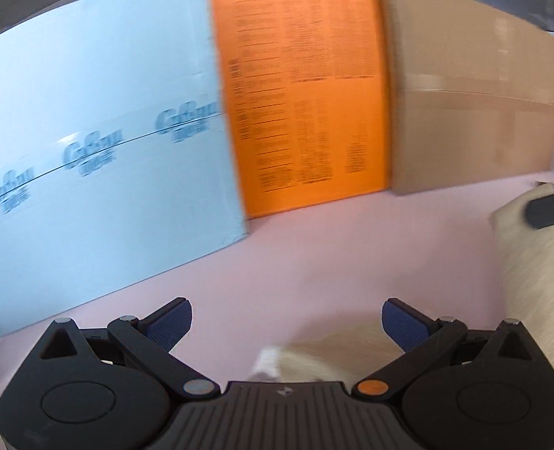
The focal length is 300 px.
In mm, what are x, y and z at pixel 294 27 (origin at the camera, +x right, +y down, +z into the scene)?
(17, -218, 277)

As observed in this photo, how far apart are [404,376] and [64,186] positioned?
0.881ft

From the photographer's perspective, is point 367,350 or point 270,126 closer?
point 367,350

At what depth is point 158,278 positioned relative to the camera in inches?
11.17

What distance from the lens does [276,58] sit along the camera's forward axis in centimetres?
29.0

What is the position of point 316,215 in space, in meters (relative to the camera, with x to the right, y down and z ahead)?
(0.048, -0.012, 0.359)

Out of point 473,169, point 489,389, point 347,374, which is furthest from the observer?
point 473,169

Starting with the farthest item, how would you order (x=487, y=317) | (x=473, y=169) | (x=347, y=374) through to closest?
(x=473, y=169), (x=487, y=317), (x=347, y=374)

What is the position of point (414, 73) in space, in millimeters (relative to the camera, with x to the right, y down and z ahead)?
(160, -180, 292)

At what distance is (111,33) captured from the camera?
179mm

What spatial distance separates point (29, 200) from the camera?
0.193 metres

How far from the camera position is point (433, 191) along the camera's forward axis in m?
0.380

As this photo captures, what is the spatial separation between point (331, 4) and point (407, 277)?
1.003 feet

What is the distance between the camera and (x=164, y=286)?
10.75 inches

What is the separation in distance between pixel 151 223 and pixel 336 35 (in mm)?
285

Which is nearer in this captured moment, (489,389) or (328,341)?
(489,389)

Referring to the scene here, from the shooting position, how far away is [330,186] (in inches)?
14.72

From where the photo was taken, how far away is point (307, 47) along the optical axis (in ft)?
0.952

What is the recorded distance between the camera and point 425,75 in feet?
0.968

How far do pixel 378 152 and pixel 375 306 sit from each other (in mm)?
223

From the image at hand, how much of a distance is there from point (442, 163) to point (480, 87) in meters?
0.129

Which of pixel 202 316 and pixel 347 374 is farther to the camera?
pixel 202 316

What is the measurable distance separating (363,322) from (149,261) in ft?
0.681
